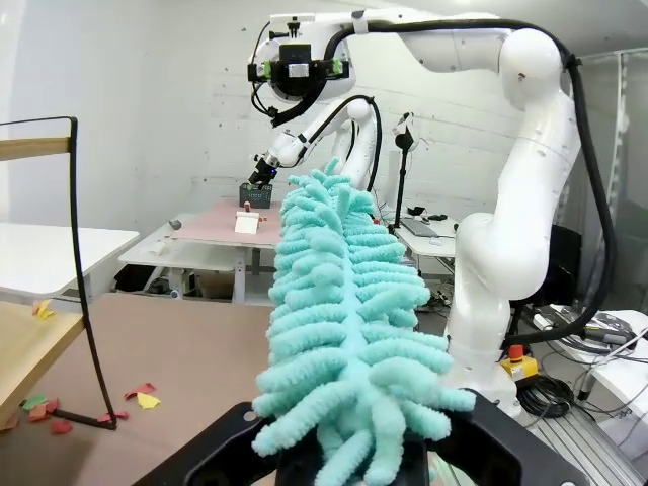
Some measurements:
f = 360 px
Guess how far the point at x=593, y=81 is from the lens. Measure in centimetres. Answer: That's 236.6 cm.
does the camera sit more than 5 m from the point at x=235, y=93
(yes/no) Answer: No.
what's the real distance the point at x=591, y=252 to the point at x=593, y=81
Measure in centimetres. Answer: Roughly 154.8 cm in a straight line.
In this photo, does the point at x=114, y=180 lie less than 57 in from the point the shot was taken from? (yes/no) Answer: No.
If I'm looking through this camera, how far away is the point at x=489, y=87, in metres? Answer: The depth is 2.999 m.
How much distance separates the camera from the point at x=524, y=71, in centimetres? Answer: Maybe 43.7 cm.
